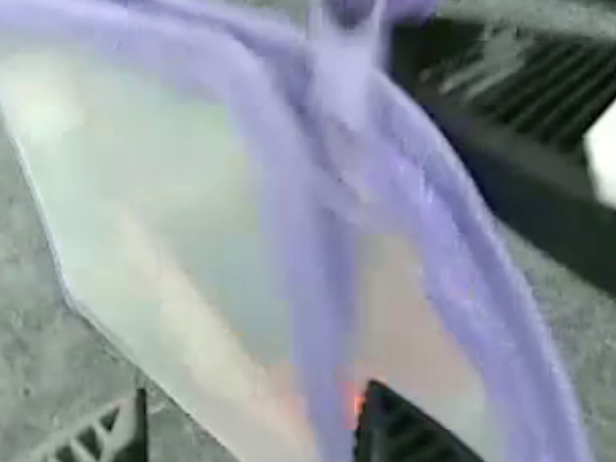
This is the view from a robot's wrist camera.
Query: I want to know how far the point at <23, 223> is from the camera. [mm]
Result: 338 mm
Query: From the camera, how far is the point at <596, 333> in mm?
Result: 384 mm
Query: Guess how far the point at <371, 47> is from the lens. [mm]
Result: 135 mm
